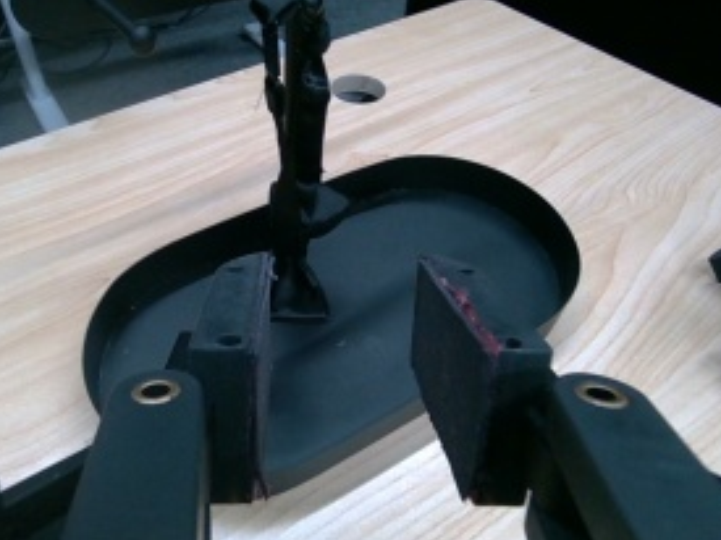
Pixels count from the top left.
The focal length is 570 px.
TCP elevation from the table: 18.2cm
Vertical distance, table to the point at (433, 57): 0.0cm
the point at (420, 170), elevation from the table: 2.2cm
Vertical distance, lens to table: 27.1cm
